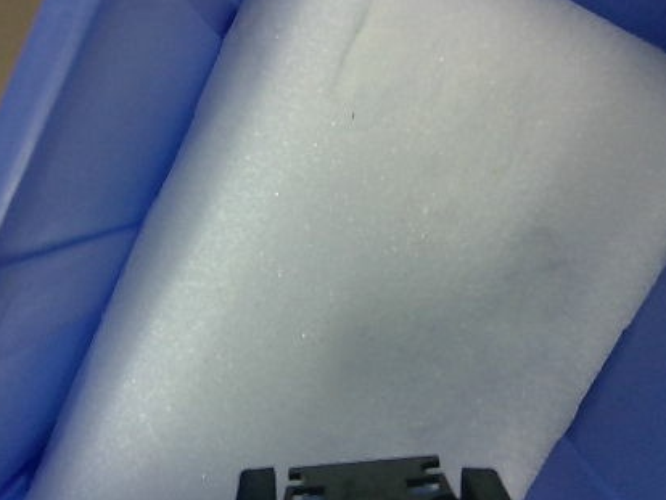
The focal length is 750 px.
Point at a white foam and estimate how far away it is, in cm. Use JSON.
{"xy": [438, 180], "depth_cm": 25.8}
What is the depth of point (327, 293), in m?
0.262
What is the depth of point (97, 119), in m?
0.182
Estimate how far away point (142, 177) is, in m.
0.241
